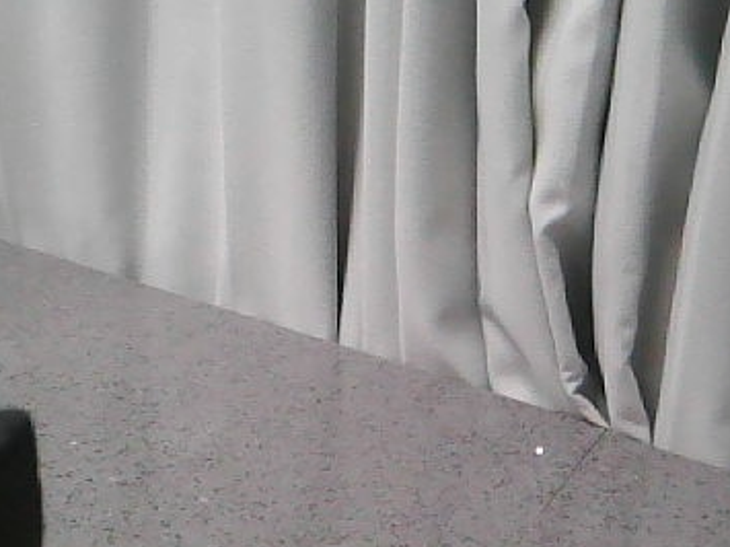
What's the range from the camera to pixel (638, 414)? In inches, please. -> Roughly 24.1 inches.
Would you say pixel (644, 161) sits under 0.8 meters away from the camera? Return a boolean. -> True
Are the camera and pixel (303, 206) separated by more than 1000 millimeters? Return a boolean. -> False
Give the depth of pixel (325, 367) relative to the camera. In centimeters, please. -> Roughly 69.2 centimeters.
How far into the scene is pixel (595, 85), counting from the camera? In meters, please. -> Roughly 0.549 meters.
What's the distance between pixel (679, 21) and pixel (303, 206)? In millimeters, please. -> Roughly 293 millimeters.
